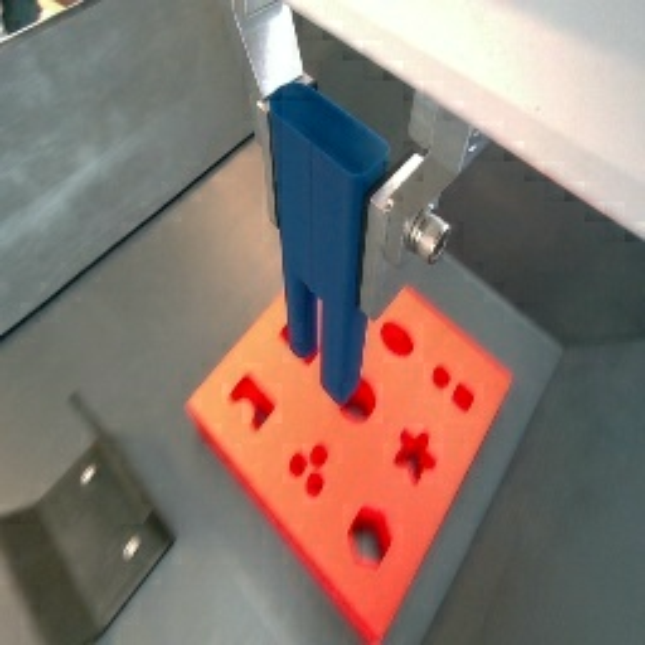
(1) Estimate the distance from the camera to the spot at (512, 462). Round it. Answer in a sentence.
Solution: In this image, the depth of the spot at (512, 462) is roughly 40 centimeters.
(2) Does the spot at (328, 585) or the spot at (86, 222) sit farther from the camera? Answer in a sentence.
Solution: From the camera's viewpoint, the farther of the spot at (328, 585) and the spot at (86, 222) is the spot at (86, 222).
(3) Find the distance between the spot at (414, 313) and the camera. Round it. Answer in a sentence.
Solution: From the lens, the spot at (414, 313) is about 42 centimeters away.
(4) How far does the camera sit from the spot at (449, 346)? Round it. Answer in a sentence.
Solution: The photo places the spot at (449, 346) at a depth of 41 centimeters.
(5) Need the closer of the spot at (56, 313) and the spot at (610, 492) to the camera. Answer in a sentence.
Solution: Weighing the spot at (56, 313) against the spot at (610, 492) for camera distance, the nearer is the spot at (610, 492).
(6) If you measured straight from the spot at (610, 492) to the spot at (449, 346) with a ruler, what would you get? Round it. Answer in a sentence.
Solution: The estimated distance from the spot at (449, 346) to the spot at (610, 492) is 16 centimeters.
